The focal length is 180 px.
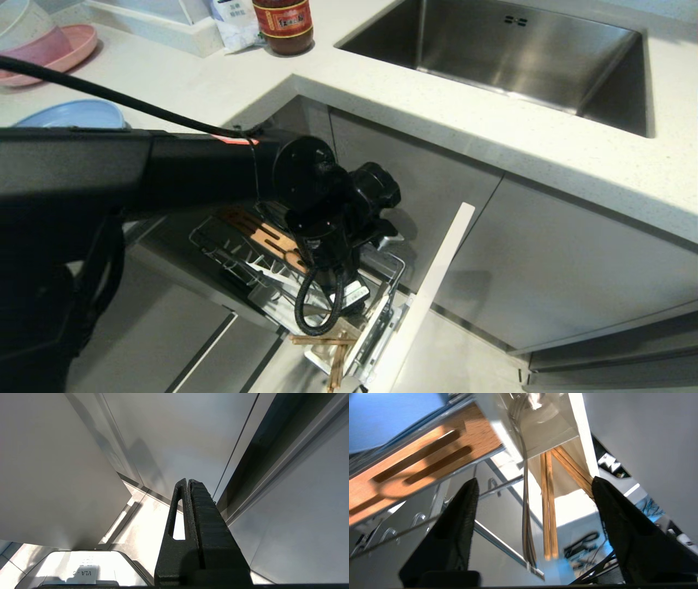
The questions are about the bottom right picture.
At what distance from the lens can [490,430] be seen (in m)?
0.165

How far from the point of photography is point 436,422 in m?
0.152

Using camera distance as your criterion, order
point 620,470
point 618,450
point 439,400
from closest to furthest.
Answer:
point 439,400 < point 618,450 < point 620,470

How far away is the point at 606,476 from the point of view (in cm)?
68.8

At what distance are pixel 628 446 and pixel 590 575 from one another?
31.0 centimetres

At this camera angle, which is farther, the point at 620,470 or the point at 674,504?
the point at 620,470

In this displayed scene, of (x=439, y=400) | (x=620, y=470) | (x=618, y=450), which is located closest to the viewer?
(x=439, y=400)

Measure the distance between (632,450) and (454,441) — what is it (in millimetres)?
203

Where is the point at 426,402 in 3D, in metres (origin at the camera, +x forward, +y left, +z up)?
(0.143, 0.079, 0.074)

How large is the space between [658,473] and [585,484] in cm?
7.6

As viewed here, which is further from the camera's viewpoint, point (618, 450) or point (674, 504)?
point (618, 450)

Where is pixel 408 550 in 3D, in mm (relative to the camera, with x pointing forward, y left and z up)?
(347, 227, -113)

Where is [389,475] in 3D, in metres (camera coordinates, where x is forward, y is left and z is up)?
(0.183, 0.140, 0.019)

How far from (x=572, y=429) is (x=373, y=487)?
8.78 inches

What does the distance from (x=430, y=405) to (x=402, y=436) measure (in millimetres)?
46

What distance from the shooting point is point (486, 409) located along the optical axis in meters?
0.151

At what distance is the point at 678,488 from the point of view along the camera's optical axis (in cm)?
16.6

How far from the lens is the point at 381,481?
188mm

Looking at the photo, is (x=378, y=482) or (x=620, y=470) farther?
(x=620, y=470)

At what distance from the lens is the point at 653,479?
196 mm

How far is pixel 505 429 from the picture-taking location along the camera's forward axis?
0.169 metres

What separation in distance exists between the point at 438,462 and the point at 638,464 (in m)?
0.229

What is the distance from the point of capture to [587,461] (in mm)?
207
